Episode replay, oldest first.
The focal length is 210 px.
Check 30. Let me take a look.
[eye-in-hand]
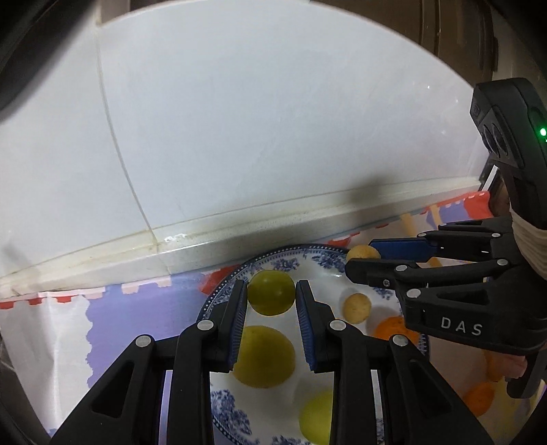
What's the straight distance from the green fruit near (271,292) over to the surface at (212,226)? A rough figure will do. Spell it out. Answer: Eleven centimetres.
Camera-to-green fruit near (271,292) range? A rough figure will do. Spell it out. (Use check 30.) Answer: Eleven centimetres.
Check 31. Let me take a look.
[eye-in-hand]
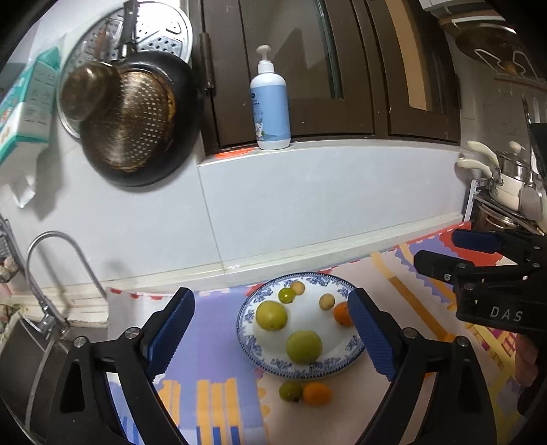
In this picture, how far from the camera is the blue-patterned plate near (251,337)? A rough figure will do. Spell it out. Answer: Twenty-nine centimetres.
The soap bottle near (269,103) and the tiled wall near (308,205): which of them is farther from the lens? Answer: The tiled wall.
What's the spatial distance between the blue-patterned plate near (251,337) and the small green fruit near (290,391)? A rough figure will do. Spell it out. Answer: Eleven centimetres.
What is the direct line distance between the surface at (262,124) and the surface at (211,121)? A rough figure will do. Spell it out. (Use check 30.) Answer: Four centimetres.
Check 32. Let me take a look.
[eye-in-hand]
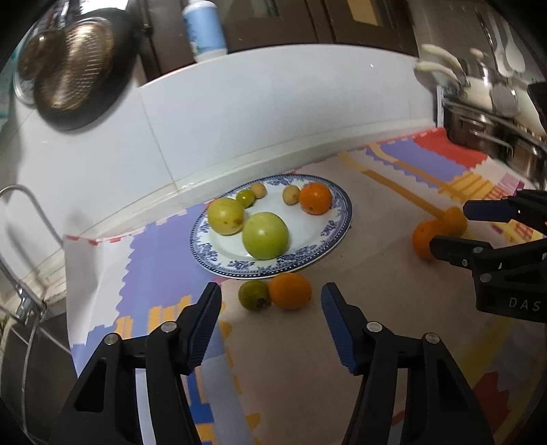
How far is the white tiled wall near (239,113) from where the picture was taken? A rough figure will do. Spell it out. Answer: Thirty-one centimetres.
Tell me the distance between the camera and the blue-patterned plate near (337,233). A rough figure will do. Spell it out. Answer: Twenty-two centimetres.
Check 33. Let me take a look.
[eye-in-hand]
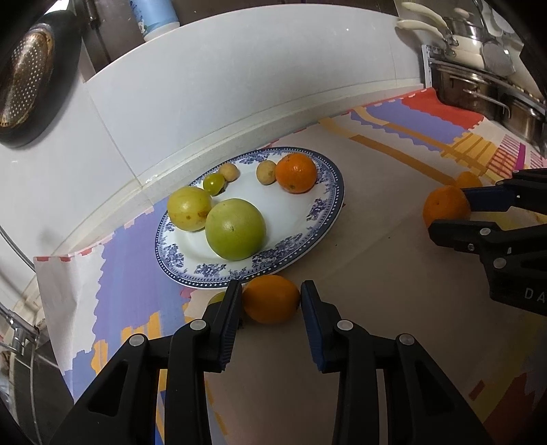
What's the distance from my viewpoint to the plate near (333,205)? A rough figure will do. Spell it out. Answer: Seventeen centimetres.
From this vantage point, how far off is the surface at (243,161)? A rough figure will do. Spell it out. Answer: Twenty-nine centimetres.
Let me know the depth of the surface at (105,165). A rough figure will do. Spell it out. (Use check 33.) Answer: Twenty-three centimetres.
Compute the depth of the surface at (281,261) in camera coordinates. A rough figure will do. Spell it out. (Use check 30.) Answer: Twenty-two centimetres.
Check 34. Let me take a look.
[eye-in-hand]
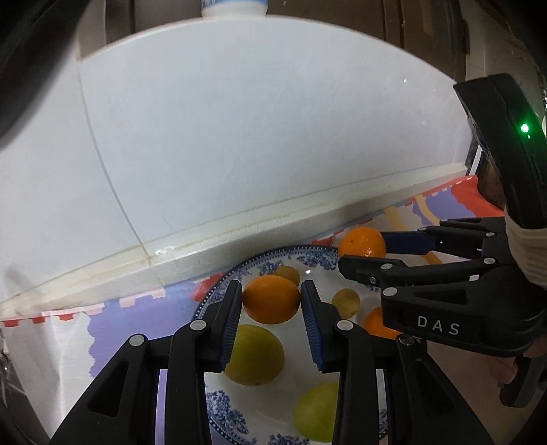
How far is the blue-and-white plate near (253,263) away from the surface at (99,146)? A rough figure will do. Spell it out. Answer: Nineteen centimetres.
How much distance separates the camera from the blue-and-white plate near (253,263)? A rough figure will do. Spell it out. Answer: Twenty-two centimetres.
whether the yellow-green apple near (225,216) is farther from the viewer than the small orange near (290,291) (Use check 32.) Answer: Yes.
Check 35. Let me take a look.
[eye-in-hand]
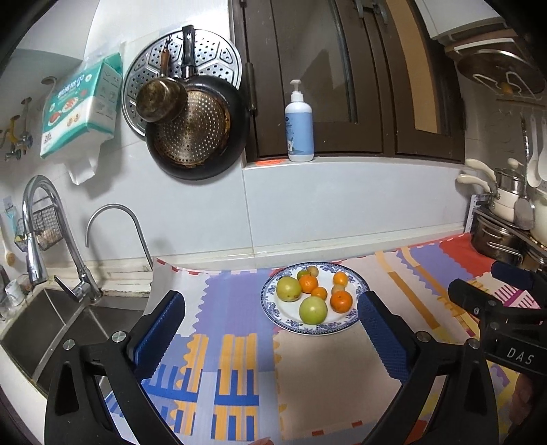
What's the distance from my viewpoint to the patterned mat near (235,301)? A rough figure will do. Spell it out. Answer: Forty-one centimetres.
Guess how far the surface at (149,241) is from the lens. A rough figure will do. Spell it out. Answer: Forty-eight centimetres.
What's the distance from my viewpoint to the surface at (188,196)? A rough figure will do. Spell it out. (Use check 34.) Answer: Eighteen centimetres.
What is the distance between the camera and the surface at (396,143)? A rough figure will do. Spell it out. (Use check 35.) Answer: Forty-seven centimetres.
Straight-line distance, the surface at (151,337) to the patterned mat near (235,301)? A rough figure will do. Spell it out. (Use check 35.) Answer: Thirty-six centimetres.
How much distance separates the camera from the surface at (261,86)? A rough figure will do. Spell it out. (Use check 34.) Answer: Fourteen centimetres.
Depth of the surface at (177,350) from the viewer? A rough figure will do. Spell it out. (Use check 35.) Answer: Thirty centimetres.
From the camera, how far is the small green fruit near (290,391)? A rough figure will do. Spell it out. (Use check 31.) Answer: Twenty centimetres.
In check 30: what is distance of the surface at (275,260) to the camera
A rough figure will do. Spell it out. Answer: Twenty-two centimetres.
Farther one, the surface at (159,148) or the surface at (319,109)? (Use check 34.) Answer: The surface at (319,109).
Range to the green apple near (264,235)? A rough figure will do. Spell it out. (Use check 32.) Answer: Twenty-one centimetres.
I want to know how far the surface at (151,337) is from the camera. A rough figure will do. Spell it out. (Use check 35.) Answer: Seven centimetres.
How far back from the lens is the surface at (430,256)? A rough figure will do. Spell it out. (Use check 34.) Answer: Twenty-three centimetres.
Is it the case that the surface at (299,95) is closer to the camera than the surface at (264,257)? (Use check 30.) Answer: Yes.
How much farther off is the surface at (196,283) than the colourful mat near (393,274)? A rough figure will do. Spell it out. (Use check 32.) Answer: Five centimetres.
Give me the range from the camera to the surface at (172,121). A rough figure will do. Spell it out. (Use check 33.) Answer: Twenty-five centimetres.
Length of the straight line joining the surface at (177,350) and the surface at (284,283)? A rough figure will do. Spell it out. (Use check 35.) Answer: Twenty-four centimetres.
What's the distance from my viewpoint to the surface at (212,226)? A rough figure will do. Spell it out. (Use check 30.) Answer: Twenty centimetres.
